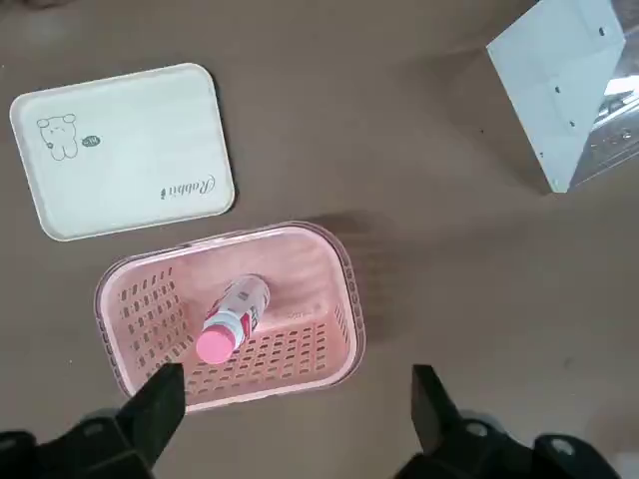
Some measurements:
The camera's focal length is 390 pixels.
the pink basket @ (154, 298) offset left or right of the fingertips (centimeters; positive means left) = +23
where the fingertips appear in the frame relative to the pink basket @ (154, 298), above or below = below
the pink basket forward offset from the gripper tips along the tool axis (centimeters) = 37
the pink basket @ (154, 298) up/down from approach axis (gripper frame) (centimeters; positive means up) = -7
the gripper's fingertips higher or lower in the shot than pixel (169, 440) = higher
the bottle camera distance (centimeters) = 45
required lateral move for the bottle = left
